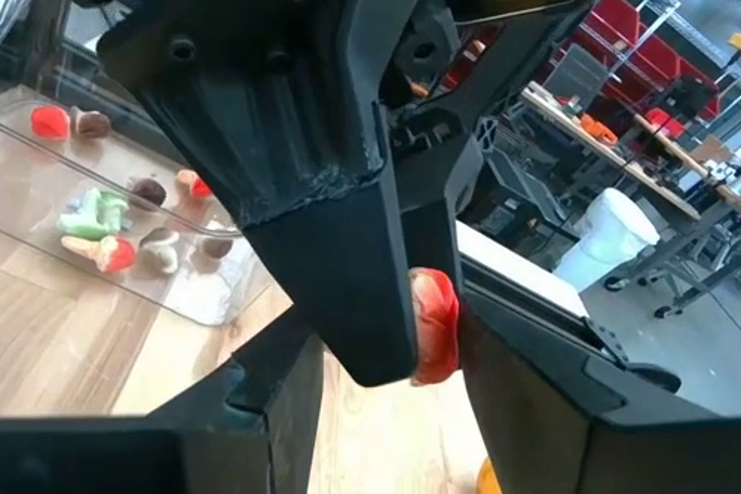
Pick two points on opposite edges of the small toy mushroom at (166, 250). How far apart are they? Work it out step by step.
Physical span ≈ 2.9 cm
Edges: (150, 233), (179, 263)
Span in the image = √((179 − 150)² + (263 − 233)²) = 42 px
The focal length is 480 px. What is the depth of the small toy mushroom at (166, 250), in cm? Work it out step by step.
Depth = focal length × physical span / span in the image = 480 × 2.9 / 42 = 33.1 cm
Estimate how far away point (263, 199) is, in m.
0.09
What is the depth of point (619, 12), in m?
3.67
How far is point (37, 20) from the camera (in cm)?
36.3
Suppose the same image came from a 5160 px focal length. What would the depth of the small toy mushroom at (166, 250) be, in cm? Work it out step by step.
Depth = focal length × physical span / span in the image = 5160 × 2.9 / 42 = 356.3 cm
